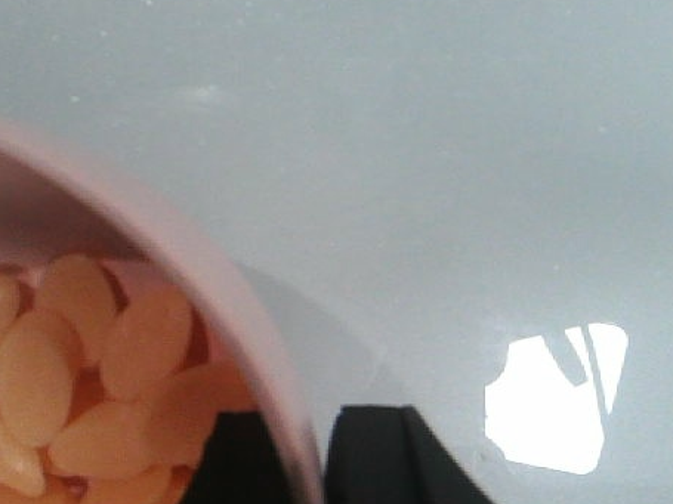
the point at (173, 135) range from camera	165 mm
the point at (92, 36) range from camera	164 mm
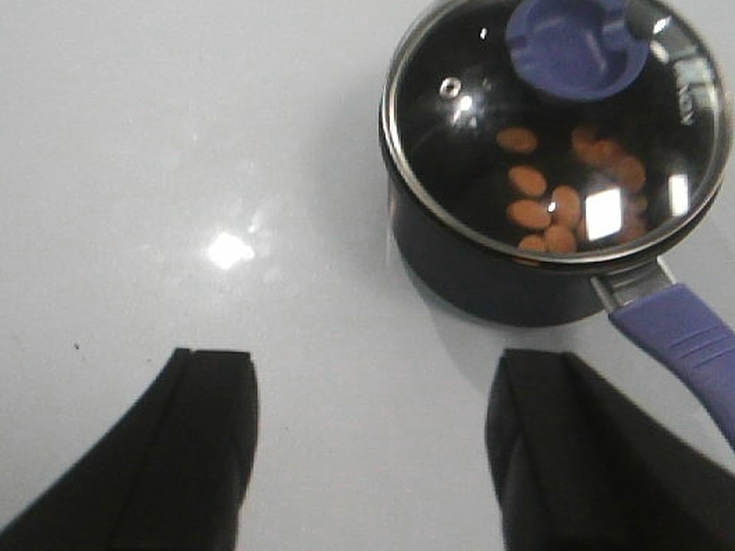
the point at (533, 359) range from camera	110 mm
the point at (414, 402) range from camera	378 mm
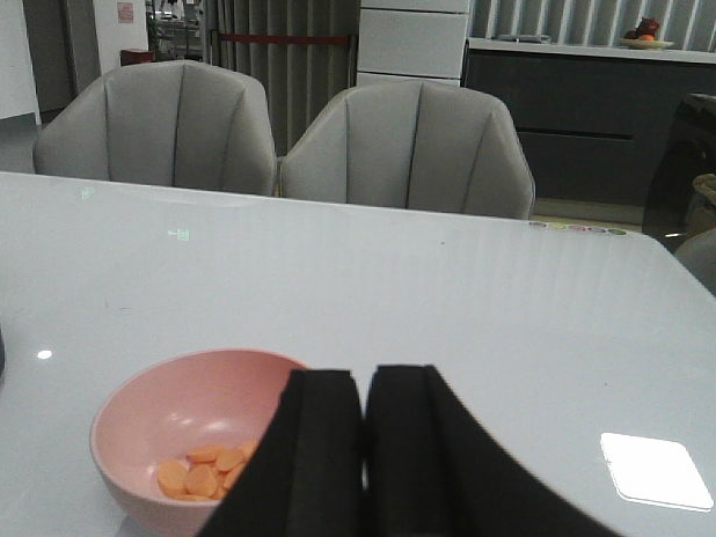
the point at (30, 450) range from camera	369 mm
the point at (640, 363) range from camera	514 mm
